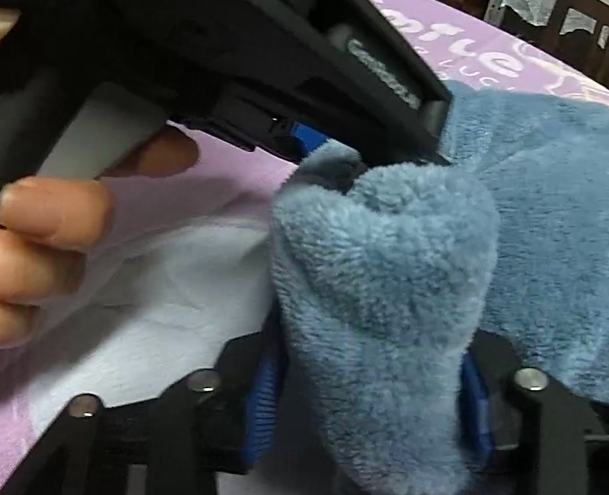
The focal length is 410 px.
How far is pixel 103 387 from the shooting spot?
139 mm

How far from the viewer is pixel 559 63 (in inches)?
16.64

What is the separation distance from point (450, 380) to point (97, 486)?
0.073m

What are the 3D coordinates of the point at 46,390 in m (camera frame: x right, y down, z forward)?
(-0.104, 0.059, 0.132)

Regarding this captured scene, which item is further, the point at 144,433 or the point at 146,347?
the point at 146,347

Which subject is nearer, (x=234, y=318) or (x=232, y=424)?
(x=232, y=424)

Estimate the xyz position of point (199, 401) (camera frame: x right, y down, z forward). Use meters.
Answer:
(-0.021, 0.031, 0.075)

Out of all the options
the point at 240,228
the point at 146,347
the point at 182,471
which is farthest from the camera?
the point at 240,228

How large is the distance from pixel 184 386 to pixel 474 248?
0.065 metres

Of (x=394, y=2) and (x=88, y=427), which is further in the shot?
(x=394, y=2)

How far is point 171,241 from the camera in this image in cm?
17.8

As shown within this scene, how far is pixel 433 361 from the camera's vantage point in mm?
79

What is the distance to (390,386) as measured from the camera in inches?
3.18

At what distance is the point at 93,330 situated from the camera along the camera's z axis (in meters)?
0.152

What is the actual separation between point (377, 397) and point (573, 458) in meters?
0.042

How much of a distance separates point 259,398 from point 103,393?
9.4cm

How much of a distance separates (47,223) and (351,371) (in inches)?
2.88

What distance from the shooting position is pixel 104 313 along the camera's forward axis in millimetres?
157

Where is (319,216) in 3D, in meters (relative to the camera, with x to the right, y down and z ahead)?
(0.003, -0.007, 0.088)

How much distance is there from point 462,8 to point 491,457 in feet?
3.757

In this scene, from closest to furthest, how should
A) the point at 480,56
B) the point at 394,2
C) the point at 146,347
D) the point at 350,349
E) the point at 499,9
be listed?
the point at 350,349 → the point at 146,347 → the point at 480,56 → the point at 394,2 → the point at 499,9

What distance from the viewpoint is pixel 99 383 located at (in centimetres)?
14.0

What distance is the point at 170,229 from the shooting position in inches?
7.26
